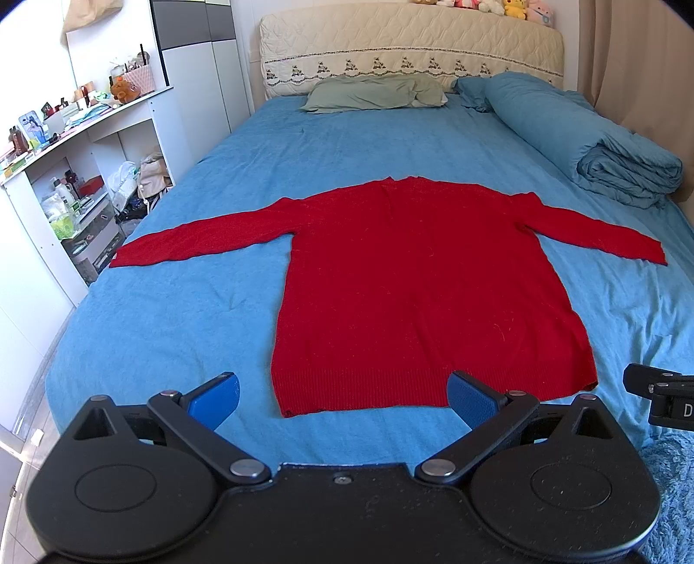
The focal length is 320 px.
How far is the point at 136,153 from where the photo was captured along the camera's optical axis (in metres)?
1.057

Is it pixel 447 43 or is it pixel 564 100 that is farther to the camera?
pixel 447 43

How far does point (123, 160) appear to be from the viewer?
1.058 m

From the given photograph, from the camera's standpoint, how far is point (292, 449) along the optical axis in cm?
31.5

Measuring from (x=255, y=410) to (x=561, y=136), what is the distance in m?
1.006

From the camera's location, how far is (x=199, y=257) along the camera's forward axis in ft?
1.868

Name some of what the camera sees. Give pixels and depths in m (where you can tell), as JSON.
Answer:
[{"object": "green pillow", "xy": [372, 93], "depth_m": 1.231}, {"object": "red sweater", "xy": [416, 295], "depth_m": 0.449}, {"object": "folded blue blanket", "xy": [607, 147]}, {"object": "headboard", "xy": [412, 39], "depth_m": 1.281}, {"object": "bed stand white shelves", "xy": [70, 173]}]

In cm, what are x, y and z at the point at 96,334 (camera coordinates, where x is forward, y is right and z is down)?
(45.1, -44.3, 5.5)

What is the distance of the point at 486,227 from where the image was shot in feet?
1.838

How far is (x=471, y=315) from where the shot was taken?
416 mm

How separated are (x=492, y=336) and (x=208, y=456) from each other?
0.395 meters

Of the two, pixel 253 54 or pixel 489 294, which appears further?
pixel 253 54

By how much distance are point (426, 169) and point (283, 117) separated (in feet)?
2.701

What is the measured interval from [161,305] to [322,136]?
2.656 feet

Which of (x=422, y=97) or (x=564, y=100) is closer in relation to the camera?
(x=564, y=100)

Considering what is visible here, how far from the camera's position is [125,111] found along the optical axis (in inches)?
31.35

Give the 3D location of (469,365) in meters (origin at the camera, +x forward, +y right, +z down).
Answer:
(0.366, 0.150, 0.074)

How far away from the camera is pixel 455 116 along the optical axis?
1.127m
